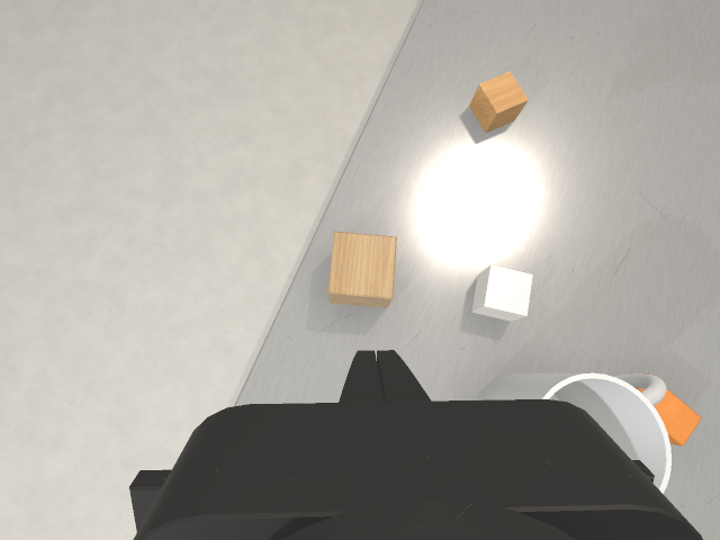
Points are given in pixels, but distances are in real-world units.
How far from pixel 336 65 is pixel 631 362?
1.315 meters

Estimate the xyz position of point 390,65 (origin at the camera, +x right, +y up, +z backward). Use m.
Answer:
(0.101, 0.669, -1.409)

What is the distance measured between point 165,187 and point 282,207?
0.355 metres

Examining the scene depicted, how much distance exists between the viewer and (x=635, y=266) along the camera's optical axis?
0.382m

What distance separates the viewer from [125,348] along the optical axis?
1.170 metres

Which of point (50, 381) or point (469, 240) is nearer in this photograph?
point (469, 240)

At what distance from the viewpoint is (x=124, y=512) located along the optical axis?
1.076 metres

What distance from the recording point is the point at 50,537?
1.058m

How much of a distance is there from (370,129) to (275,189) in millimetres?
934

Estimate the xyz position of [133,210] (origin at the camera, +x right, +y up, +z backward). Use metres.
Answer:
(-0.665, 0.173, -1.262)

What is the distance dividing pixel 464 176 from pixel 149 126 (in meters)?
1.246

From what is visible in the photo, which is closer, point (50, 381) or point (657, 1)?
point (657, 1)

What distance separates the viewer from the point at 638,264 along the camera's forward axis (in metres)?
0.382

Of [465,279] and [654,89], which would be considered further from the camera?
[654,89]

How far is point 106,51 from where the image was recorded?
138.6 centimetres

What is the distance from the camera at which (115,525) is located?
3.505 ft

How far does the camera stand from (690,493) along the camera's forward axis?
339mm
